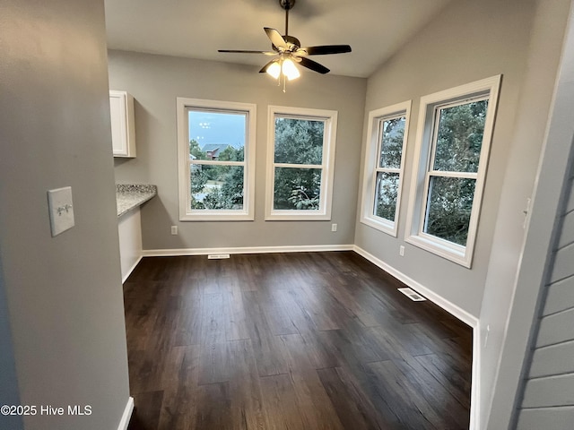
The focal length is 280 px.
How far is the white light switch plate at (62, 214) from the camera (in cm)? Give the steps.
Opposite edges: (59, 187), (63, 232)
Real span ≈ 13.1 cm
Apparent span = √((63 − 59)² + (232 − 187)²) = 45 px
Distance = focal length × real span ÷ apparent span = 280 × 13.1 ÷ 45 = 81.5 cm
